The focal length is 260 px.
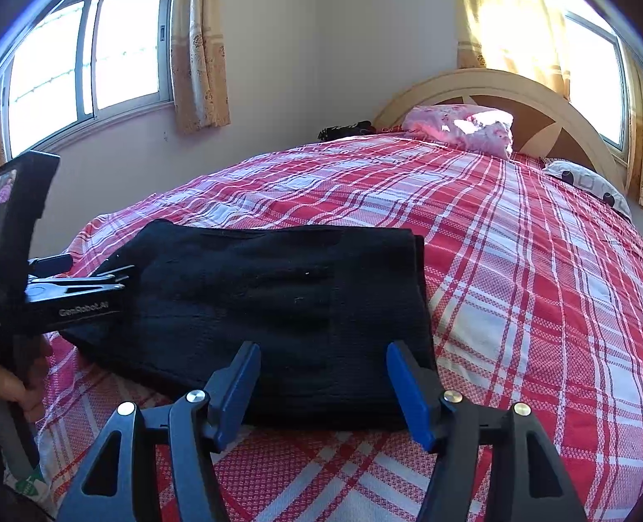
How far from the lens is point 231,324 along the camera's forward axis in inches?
5.32

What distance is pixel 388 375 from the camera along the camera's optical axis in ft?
0.35

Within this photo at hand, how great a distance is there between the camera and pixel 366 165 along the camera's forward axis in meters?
0.53

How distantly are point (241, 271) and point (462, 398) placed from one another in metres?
0.14

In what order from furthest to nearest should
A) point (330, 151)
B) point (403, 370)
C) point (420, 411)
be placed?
point (330, 151)
point (403, 370)
point (420, 411)

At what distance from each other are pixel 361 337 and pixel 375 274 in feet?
0.13

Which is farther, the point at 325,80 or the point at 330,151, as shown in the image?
the point at 325,80

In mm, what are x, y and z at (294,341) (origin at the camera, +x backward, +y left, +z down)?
(-124, 14, 40)

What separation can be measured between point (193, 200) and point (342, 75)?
1.81m

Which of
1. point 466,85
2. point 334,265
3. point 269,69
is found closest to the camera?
point 334,265

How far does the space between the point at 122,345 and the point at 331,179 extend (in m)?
0.40

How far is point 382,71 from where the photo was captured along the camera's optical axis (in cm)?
139.5

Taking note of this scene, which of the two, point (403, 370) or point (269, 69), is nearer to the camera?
point (403, 370)

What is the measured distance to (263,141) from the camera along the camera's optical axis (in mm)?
1527

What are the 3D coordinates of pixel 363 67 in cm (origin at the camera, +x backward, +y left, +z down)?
(-145.3, -29.9, -142.2)

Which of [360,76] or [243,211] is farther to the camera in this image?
[360,76]

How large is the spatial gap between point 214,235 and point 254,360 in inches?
5.35

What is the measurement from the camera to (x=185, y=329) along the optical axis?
0.13m

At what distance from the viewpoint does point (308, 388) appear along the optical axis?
106 mm

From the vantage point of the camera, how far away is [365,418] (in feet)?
0.33

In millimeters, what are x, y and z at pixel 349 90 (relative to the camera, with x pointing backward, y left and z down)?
(-1604, -207, -1291)

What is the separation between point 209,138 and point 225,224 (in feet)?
4.11

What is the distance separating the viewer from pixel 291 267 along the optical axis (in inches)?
6.34
